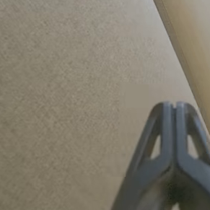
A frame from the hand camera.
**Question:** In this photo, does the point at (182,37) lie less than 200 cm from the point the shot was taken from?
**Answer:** Yep.

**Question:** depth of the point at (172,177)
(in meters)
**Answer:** ~0.079 m.

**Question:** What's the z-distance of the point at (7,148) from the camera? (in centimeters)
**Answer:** ~19.5 cm.

